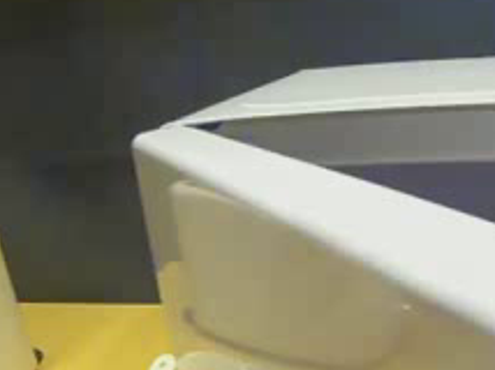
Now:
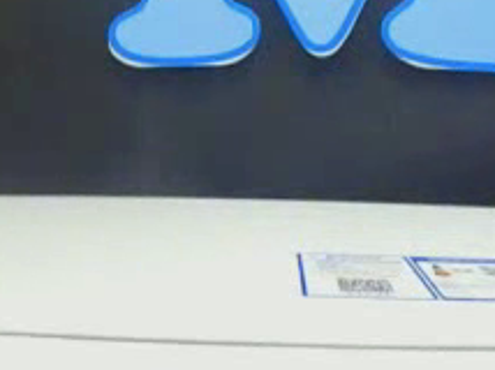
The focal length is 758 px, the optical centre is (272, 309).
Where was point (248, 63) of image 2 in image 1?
out of view
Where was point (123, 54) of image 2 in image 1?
out of view
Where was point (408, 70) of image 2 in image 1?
out of view
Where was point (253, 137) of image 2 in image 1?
out of view
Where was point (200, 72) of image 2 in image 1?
out of view
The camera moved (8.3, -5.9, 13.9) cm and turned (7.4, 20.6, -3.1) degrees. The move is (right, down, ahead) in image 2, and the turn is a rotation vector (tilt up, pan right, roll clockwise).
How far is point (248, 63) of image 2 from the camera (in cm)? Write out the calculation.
In image 1: out of view, so can't triangulate
Estimated depth ~ 53.0 cm
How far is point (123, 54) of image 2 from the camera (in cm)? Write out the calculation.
In image 1: out of view, so can't triangulate
Estimated depth ~ 53.4 cm
